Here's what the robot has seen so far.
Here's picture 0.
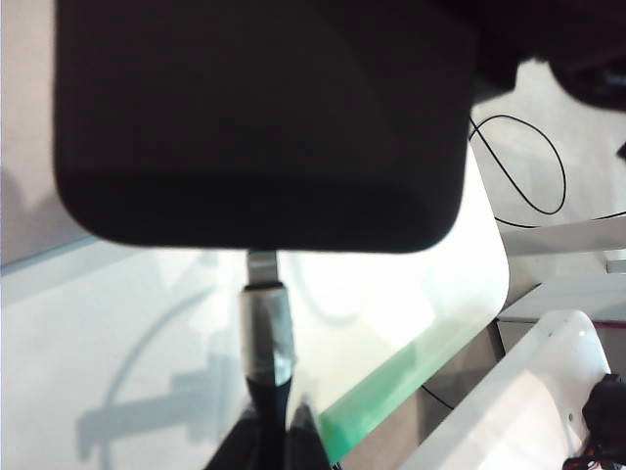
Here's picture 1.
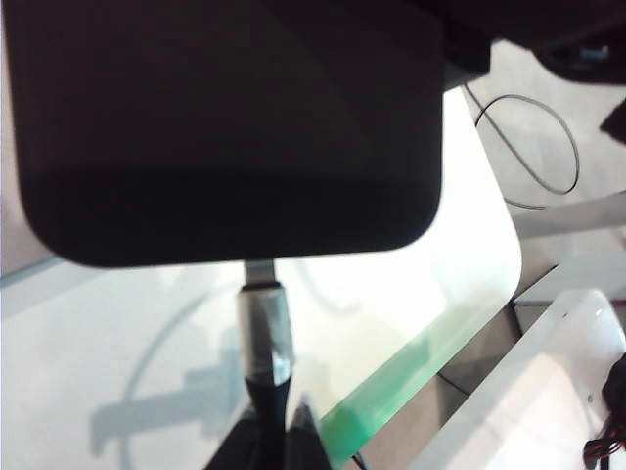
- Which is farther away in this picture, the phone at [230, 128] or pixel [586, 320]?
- pixel [586, 320]
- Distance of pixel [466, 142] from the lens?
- approx. 39.8 cm
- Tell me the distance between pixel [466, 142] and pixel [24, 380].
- approx. 36.1 cm
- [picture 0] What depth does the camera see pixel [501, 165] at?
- approx. 164.4 cm
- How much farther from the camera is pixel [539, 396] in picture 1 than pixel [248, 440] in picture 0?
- 21.2 cm
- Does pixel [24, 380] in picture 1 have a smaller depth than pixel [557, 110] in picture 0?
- yes
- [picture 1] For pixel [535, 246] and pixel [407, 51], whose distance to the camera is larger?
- pixel [535, 246]
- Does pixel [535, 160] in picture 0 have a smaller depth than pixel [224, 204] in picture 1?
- no
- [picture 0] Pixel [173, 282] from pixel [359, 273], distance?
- approx. 13.4 cm
